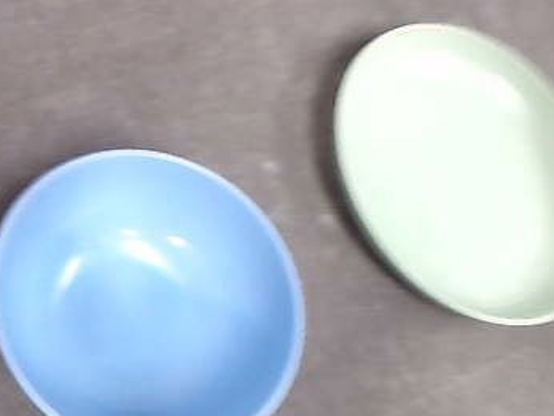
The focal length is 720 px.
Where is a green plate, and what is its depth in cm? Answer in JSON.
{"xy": [473, 172], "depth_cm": 46.7}
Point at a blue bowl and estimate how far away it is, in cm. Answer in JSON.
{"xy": [147, 302], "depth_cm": 35.3}
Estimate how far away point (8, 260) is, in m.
0.294
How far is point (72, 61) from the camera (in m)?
0.385
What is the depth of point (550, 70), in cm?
53.2
